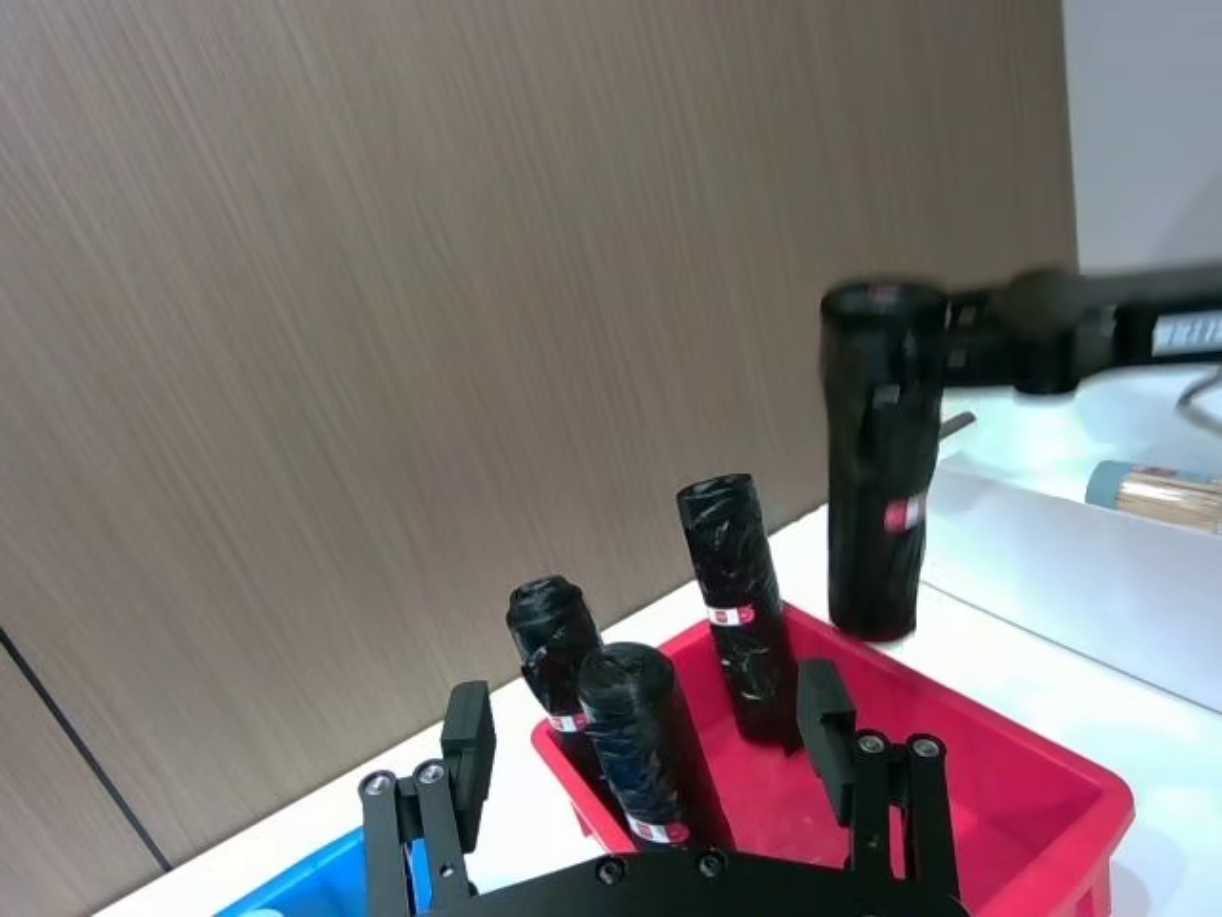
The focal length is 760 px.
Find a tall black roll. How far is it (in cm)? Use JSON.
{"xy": [642, 730], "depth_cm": 29.1}
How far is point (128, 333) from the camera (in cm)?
45.2
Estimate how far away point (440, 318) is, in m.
0.535
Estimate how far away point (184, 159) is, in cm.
44.9
